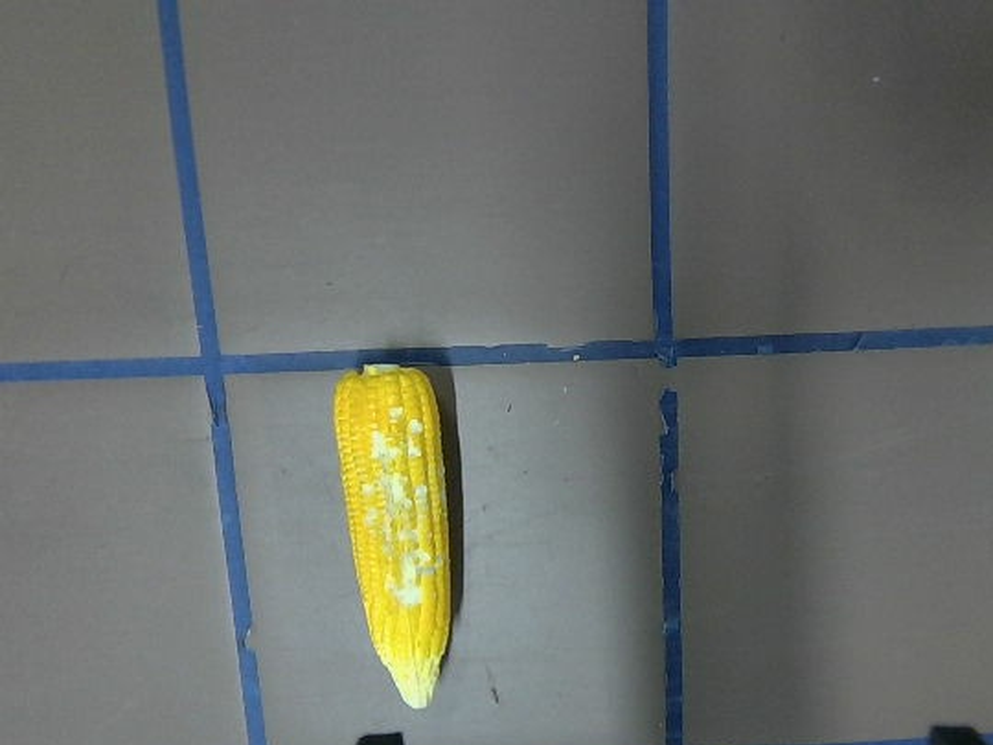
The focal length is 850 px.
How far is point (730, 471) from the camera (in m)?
0.466
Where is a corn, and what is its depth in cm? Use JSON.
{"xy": [387, 405], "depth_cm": 40.8}
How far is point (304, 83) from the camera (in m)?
0.420
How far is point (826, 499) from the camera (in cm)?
47.0
